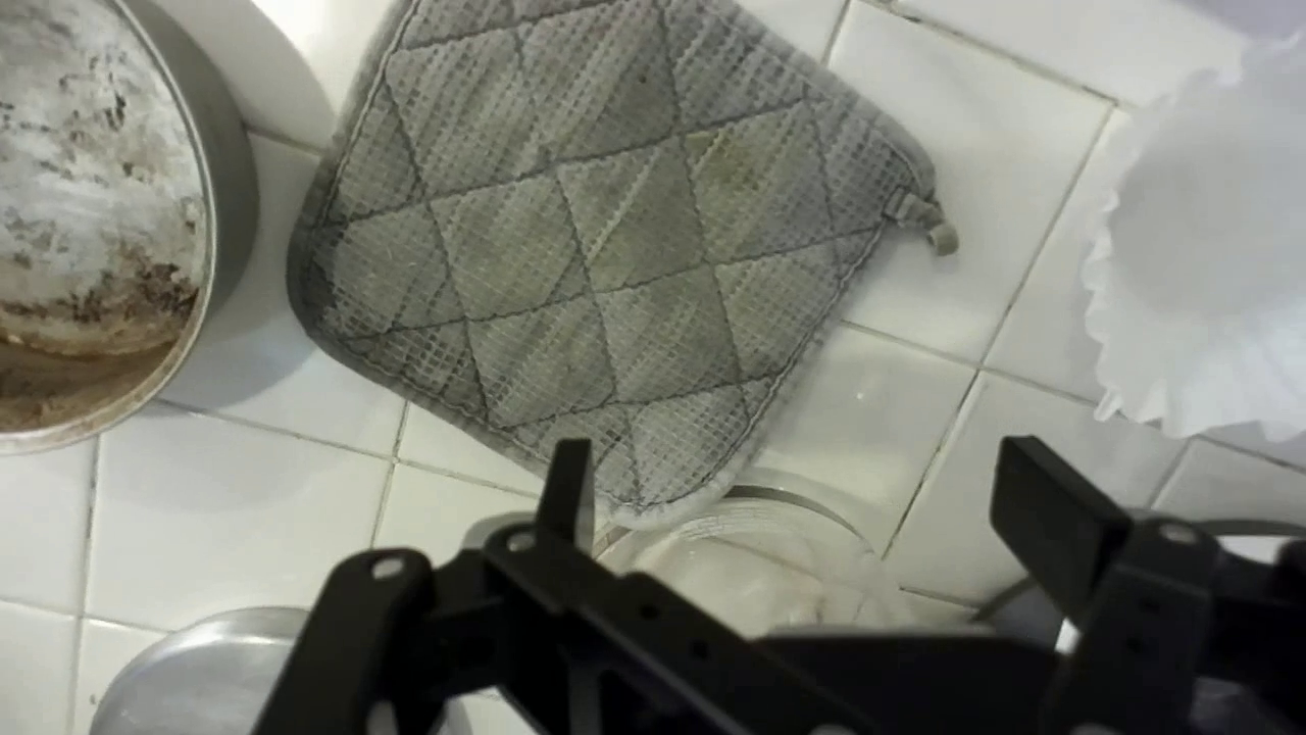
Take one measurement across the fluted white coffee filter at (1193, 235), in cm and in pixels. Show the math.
True span: about 13.1 cm
Opposite edges: (1193, 82), (1193, 435)
Span in the image = 435 - 82 = 353 px
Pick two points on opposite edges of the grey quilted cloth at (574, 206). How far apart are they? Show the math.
True span: about 20.1 cm
Opposite edges: (361, 67), (813, 362)
Span in the image = sqrt((813 - 361)^2 + (362 - 67)^2) = 540 px
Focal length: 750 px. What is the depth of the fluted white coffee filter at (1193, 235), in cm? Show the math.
Distance from the camera = focal length * true span / span in the image = 750 * 13.1 / 353 = 27.8 cm
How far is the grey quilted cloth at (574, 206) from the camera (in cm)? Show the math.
Distance from the camera = focal length * true span / span in the image = 750 * 20.1 / 540 = 27.9 cm
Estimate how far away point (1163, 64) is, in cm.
27.8
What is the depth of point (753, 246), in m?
0.292
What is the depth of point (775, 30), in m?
0.265
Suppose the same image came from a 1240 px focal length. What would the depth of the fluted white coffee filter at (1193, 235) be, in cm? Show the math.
Distance from the camera = focal length * true span / span in the image = 1240 * 13.1 / 353 = 46.0 cm
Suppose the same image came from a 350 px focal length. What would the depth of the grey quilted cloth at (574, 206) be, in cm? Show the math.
Distance from the camera = focal length * true span / span in the image = 350 * 20.1 / 540 = 13.0 cm
